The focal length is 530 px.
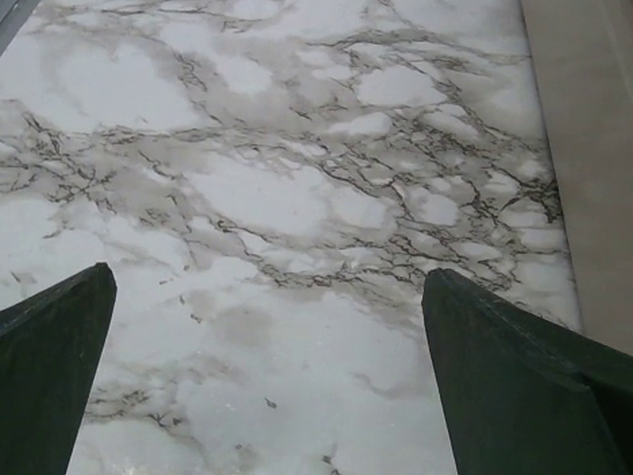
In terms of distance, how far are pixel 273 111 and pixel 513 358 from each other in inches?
10.29

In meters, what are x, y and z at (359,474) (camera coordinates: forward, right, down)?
(0.222, 0.018, 0.098)

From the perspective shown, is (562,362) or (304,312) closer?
(562,362)

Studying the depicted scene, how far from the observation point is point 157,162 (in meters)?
0.299

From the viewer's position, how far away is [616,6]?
0.746 feet

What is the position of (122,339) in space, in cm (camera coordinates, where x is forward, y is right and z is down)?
(24.3, -9.0, 4.7)

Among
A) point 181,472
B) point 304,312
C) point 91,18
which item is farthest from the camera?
point 91,18

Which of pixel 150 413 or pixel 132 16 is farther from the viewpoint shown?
pixel 132 16

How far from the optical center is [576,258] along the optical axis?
0.270 m

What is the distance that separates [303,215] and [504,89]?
0.564ft

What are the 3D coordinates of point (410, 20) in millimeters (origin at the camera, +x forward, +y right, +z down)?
(387, 70, -160)

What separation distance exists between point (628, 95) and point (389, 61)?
0.176 metres

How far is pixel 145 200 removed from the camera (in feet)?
0.935

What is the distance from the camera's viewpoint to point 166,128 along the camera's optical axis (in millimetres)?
314

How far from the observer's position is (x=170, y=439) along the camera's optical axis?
0.223 meters

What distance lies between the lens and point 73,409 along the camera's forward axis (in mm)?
123

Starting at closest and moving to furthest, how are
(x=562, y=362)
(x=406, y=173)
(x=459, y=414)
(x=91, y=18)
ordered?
(x=562, y=362), (x=459, y=414), (x=406, y=173), (x=91, y=18)

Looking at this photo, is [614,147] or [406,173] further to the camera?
[406,173]

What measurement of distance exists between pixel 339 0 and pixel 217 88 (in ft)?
0.428

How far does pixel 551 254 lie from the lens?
0.288 m

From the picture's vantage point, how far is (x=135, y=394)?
0.231 meters

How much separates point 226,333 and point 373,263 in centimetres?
8.3

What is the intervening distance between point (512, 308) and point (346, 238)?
17.2 cm
